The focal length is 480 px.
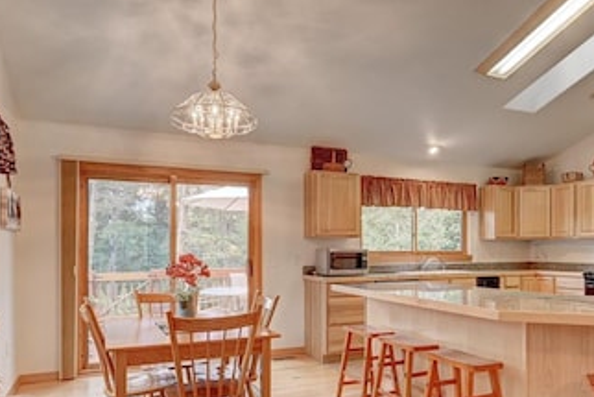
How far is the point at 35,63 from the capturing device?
383 cm

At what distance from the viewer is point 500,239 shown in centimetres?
615

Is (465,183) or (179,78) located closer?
(179,78)

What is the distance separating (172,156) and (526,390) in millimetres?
3815

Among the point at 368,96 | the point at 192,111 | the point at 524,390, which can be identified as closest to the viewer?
the point at 524,390

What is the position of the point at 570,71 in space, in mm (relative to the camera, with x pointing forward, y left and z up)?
(4590, -2677, 1214)

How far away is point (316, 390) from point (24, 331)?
2.64m

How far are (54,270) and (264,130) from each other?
2373 millimetres

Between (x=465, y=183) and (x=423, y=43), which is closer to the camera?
(x=423, y=43)

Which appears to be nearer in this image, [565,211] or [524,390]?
[524,390]

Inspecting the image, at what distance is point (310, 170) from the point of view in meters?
5.37

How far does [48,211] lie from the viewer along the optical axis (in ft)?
14.7

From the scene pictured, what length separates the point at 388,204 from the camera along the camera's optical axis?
18.6 ft

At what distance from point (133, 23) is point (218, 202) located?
6.80 feet

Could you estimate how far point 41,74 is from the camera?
3.95 metres

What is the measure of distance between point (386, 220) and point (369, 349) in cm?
277

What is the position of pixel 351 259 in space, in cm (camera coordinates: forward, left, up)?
(519, -62, -69)

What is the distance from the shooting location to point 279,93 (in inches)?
174

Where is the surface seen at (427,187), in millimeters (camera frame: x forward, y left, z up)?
(5891, -1648, 112)

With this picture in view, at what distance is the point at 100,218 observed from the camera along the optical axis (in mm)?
4702

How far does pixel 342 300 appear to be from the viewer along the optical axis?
4.91 metres

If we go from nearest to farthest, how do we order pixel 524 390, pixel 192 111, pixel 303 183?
pixel 524 390
pixel 192 111
pixel 303 183

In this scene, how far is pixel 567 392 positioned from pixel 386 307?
1594mm
